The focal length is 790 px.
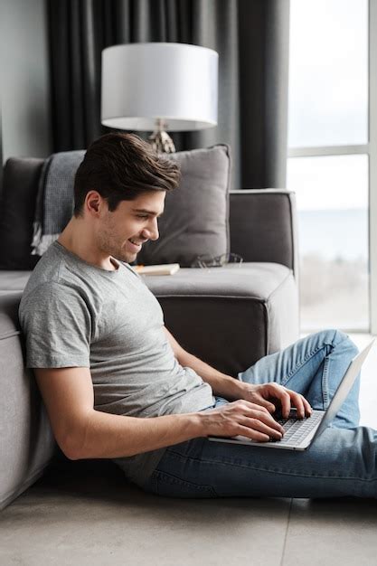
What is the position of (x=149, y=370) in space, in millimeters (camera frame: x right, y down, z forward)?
(-83, 187, 1695)

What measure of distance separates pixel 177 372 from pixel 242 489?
319 millimetres

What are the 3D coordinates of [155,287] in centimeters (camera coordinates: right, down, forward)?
(-9, 1, 225)

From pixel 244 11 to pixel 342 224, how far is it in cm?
120

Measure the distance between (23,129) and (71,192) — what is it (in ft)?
3.53

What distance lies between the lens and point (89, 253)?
1636 mm

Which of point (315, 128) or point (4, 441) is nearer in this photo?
point (4, 441)

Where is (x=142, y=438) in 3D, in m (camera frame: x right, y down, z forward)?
(-0.09, 0.29, 1.48)

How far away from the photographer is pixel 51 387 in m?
1.48

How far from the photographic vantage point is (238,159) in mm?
3979

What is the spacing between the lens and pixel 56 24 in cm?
418

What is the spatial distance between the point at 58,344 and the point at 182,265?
1.44 m

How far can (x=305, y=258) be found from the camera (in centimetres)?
427

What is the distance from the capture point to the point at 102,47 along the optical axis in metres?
4.16

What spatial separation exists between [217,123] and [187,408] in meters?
2.48

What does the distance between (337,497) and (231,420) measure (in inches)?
13.8

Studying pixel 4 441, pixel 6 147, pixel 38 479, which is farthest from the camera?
pixel 6 147

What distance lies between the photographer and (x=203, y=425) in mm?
1490

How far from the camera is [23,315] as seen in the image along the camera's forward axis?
1.56 metres

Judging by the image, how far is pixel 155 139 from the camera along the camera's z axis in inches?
144

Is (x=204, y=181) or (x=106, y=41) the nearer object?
(x=204, y=181)

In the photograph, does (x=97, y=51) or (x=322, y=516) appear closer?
(x=322, y=516)

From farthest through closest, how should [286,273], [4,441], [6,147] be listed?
[6,147] → [286,273] → [4,441]
